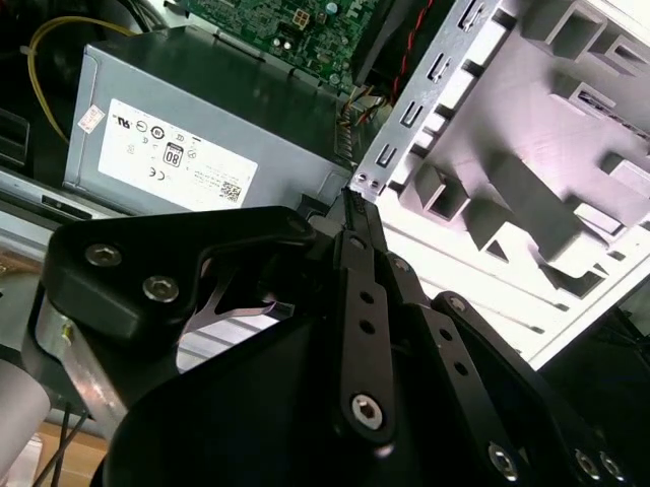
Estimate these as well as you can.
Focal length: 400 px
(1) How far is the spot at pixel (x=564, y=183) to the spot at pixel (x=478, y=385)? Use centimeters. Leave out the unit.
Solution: 35.0
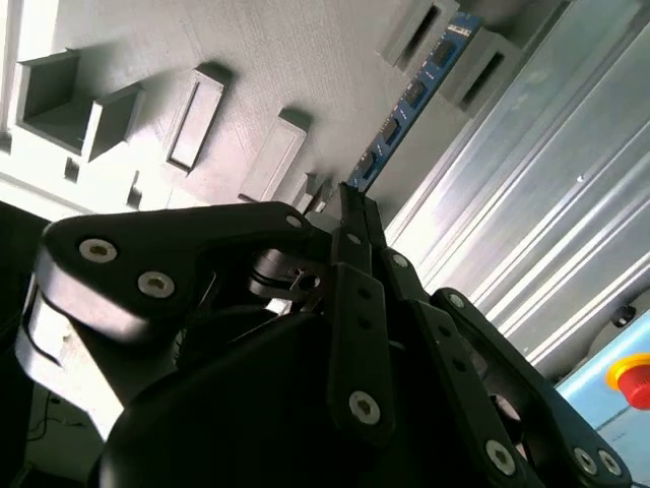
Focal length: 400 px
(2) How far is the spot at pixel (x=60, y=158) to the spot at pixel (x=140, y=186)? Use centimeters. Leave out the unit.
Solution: 5.0
